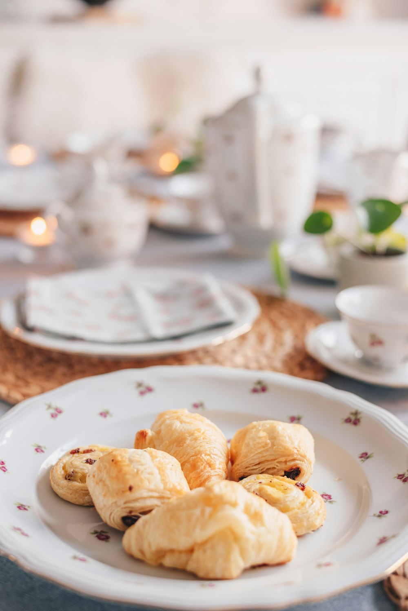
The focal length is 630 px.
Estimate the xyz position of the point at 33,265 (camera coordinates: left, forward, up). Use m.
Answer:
(0.33, 1.21, 0.08)

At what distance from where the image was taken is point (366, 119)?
14.4 ft

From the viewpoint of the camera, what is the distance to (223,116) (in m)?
1.15

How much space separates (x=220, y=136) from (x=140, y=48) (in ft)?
9.03

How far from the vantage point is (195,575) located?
1.47 ft

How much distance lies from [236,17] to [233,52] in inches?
8.5

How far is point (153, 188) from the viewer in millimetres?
1634

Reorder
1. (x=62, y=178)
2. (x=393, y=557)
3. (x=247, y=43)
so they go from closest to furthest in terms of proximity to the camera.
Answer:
(x=393, y=557), (x=62, y=178), (x=247, y=43)

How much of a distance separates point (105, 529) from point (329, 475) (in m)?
0.22

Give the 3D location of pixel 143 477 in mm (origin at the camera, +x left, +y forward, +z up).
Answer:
(47, 489, -134)

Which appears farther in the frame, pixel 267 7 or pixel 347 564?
pixel 267 7

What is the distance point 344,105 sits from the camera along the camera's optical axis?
4.34 metres

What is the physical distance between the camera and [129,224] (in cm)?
114

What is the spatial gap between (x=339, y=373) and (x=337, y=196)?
2.87ft

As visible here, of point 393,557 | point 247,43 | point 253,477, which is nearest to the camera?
point 393,557

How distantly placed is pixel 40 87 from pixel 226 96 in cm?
91

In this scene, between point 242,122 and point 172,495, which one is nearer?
point 172,495

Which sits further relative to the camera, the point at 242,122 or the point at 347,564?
the point at 242,122

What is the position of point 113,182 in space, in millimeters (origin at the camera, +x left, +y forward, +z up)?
(233, 1621, 318)

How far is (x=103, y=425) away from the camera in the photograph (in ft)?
2.17

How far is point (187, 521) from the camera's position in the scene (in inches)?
17.5

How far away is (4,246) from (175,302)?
480 millimetres

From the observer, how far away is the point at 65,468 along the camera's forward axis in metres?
0.55
